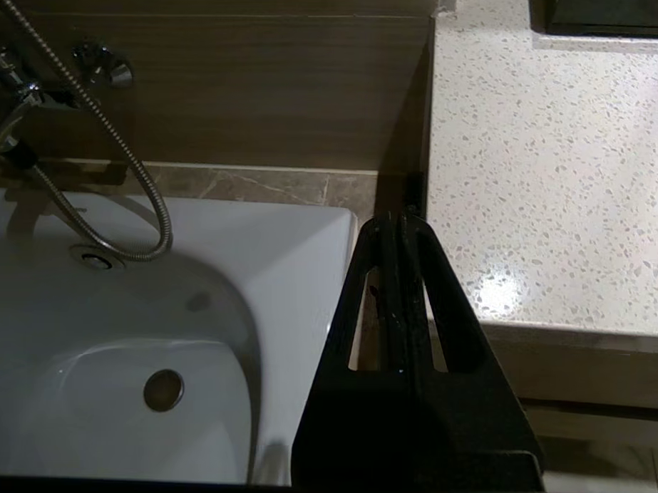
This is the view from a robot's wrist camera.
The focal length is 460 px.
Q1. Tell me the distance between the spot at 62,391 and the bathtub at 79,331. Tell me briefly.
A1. The spot at 62,391 and the bathtub at 79,331 sit about 137 millimetres from each other.

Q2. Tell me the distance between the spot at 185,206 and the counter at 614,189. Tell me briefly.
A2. The spot at 185,206 and the counter at 614,189 sit about 519 millimetres from each other.

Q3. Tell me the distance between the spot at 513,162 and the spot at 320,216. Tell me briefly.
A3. The spot at 513,162 and the spot at 320,216 sit about 310 millimetres from each other.

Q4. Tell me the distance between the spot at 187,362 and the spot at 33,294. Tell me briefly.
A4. The spot at 187,362 and the spot at 33,294 sit about 299 millimetres from each other.

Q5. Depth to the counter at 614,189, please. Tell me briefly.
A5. The depth of the counter at 614,189 is 330 millimetres.

